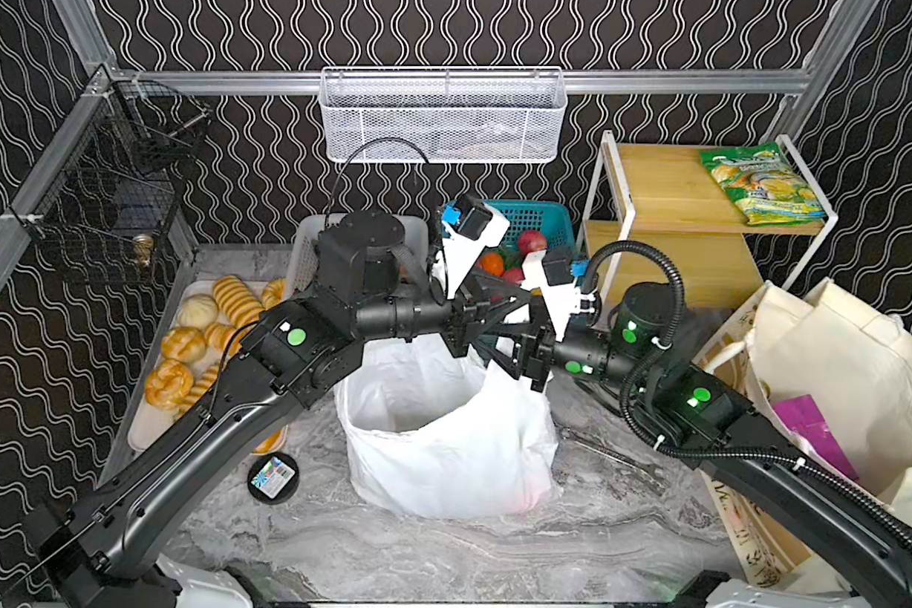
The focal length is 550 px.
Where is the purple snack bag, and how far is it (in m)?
(803, 413), 0.805 m
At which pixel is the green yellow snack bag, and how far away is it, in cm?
(767, 190), 80.0 cm
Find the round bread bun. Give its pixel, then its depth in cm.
(172, 382), 96.4 cm
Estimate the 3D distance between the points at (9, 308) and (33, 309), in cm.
4.5
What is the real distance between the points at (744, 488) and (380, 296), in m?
0.367
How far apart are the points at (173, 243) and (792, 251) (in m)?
1.172
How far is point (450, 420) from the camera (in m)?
0.682
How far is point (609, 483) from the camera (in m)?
0.903
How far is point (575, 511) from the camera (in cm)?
87.2
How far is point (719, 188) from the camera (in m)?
0.840
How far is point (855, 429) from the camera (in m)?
0.795
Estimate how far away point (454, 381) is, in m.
0.858
